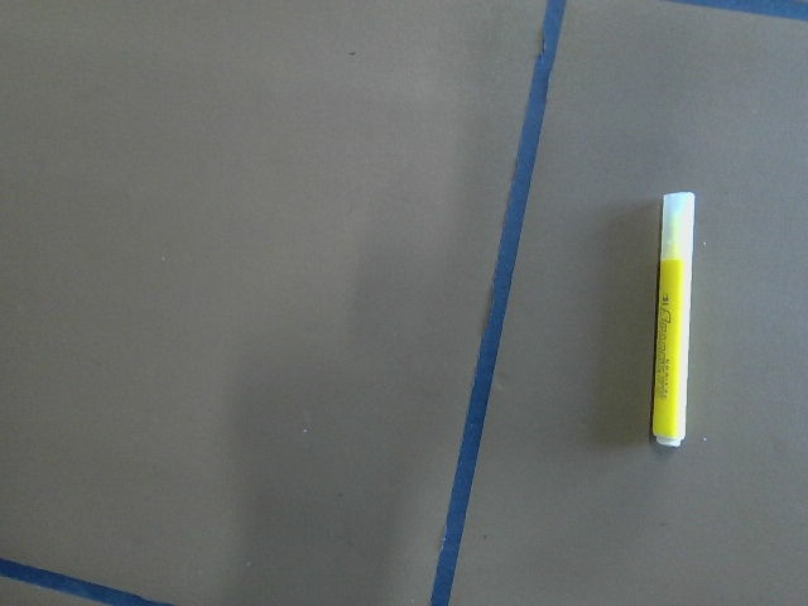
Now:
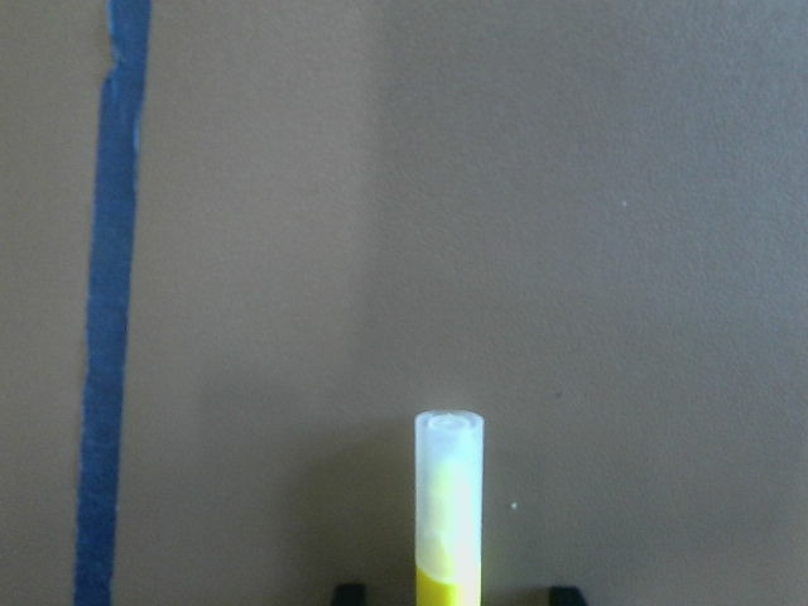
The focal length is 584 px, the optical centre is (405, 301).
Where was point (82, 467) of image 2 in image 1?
[501, 220]
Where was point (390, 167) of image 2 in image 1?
[651, 94]
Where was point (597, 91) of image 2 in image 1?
[741, 67]
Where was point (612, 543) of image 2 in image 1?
[749, 267]
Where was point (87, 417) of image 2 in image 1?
[507, 197]
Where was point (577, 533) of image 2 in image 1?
[732, 261]
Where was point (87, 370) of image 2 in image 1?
[510, 176]
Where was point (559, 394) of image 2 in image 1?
[724, 195]
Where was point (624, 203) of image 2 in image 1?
[753, 113]
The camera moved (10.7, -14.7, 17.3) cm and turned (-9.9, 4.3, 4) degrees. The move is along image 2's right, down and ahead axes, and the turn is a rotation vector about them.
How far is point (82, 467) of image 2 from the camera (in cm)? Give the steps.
In image 1: (501, 220)
Lens distortion: small
Without the rotation = (501, 220) rotated by (9.9, -4.3, -4) degrees = (450, 110)
Shift in x = 450 − 82 = 368 px
Pixels from centre = 450 − 405 = 45 px
Depth = (focal length × move right − pixels from centre × move ahead) ÷ shift = (584 × 10.7 − 45 × 17.3) ÷ 368 = (6248.8 − 778.5) ÷ 368 = 5470.3 ÷ 368 = 14.9 cm
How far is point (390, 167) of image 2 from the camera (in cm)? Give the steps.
In image 1: (651, 94)
Lens distortion: small
Without the rotation = (651, 94) rotated by (9.9, -4.3, -4) degrees = (599, -37)
Shift in x = 599 − 390 = 209 px
Pixels from centre = 599 − 405 = 194 px
Depth = (focal length × move right − pixels from centre × move ahead) ÷ shift = (584 × 10.7 − 194 × 17.3) ÷ 209 = (6248.8 − 3356.2) ÷ 209 = 2892.6 ÷ 209 = 13.8 cm
